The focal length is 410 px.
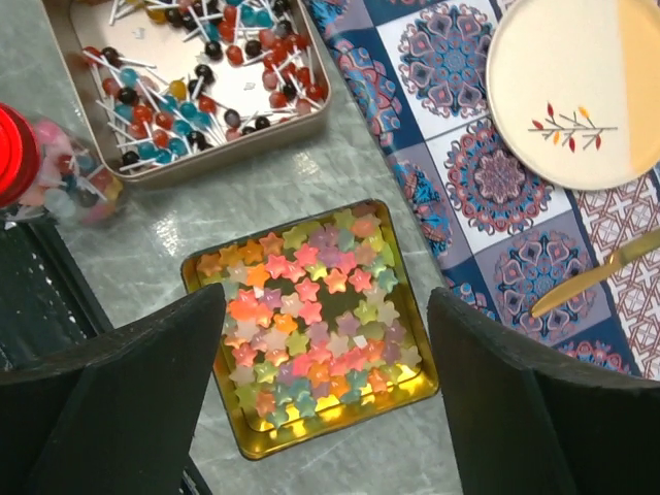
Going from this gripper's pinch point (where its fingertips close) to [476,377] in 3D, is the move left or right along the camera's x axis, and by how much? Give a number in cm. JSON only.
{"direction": "right", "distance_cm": 3.8}

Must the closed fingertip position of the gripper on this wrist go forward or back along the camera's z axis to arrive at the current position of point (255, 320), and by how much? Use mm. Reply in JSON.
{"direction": "forward", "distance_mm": 207}

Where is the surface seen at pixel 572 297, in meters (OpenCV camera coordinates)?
(0.230, 0.051, 0.394)

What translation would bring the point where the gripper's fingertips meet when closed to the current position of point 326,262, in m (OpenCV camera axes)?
(-0.005, -0.004, 0.213)

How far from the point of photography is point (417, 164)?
1.208 feet

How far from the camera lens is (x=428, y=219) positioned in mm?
365

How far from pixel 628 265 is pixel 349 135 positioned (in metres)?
0.308

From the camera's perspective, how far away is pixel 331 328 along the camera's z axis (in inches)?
14.44

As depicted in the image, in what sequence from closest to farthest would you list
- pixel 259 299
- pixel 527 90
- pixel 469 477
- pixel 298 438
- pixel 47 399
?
pixel 47 399, pixel 469 477, pixel 298 438, pixel 259 299, pixel 527 90

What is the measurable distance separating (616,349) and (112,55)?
54.4 cm

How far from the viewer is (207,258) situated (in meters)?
0.353

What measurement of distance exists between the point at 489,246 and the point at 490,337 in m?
0.313

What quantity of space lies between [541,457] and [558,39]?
440 mm

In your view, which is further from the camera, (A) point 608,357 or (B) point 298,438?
(A) point 608,357

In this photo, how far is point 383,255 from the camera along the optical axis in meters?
0.366

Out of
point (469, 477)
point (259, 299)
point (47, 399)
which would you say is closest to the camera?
point (47, 399)

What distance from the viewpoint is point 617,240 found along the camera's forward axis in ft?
1.322

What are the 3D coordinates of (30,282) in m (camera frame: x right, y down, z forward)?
(-0.265, 0.031, 0.345)

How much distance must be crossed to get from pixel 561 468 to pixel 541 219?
0.374 m

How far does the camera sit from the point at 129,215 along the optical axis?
1.167 ft

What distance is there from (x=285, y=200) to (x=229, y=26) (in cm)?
16.1

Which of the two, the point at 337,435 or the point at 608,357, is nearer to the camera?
the point at 337,435

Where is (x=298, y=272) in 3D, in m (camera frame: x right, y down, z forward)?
(-0.035, 0.024, 0.362)

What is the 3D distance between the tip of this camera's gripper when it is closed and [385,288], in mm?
225

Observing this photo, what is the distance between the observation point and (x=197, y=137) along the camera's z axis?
0.351 metres

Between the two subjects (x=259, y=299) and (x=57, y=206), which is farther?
(x=259, y=299)

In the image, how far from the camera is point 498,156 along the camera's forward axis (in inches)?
15.31
